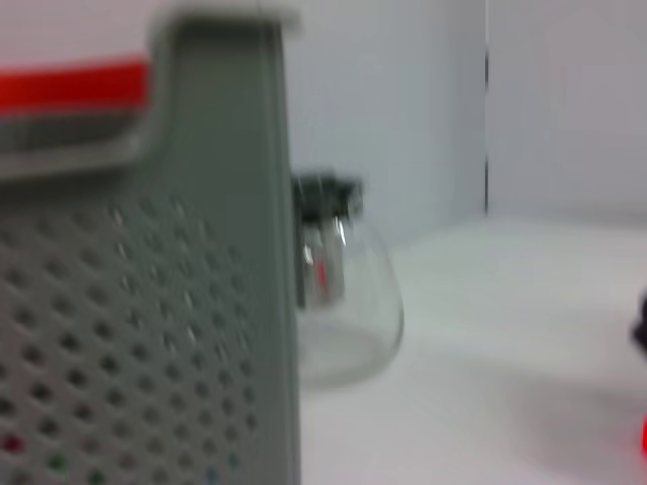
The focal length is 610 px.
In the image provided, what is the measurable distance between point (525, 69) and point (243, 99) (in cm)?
68.8

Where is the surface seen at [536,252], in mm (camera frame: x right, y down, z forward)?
(231, 6, 653)

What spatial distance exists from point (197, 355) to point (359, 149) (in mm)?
476

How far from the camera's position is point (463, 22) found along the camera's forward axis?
2.570 feet

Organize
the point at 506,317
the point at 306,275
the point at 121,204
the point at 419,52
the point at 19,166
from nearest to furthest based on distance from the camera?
the point at 19,166 → the point at 121,204 → the point at 306,275 → the point at 506,317 → the point at 419,52

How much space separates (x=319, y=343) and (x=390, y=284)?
0.061m

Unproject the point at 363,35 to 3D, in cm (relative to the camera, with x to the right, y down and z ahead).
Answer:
(4.8, -22.0, 64.3)

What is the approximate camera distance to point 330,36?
604 mm

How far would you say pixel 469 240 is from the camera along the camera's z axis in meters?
0.715

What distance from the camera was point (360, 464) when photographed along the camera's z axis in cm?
30.5

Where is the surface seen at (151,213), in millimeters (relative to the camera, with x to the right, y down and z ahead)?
(-50, -10, 186)

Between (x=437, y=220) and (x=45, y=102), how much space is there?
20.13 inches

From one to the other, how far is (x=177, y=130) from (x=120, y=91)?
0.586ft

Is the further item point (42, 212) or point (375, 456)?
point (375, 456)

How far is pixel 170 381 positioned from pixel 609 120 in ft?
2.329

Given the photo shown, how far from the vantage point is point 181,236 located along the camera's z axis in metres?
0.196

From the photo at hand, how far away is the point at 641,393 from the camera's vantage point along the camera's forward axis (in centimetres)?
35.5

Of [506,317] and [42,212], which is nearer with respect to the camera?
[42,212]

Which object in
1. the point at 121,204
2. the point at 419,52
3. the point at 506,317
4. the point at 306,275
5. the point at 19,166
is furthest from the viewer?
the point at 419,52

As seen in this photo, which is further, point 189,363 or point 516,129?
point 516,129

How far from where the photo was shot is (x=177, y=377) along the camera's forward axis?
201 mm

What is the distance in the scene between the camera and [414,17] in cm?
70.7

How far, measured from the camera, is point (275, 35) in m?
0.218
